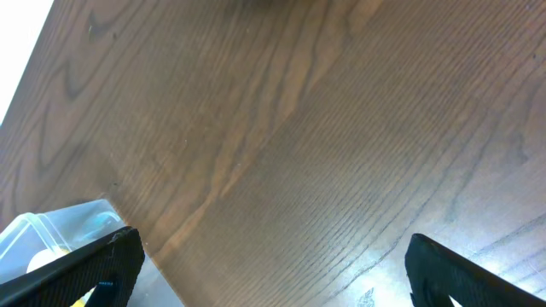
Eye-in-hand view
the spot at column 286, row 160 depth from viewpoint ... 0.29 m
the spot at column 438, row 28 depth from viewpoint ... 0.24 m
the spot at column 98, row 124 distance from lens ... 0.37 m
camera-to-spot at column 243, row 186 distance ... 0.31 m
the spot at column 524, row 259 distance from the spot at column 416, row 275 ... 0.23 m
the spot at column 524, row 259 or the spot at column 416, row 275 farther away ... The spot at column 524, row 259
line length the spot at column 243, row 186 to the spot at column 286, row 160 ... 0.06 m
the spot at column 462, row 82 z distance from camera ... 0.23 m
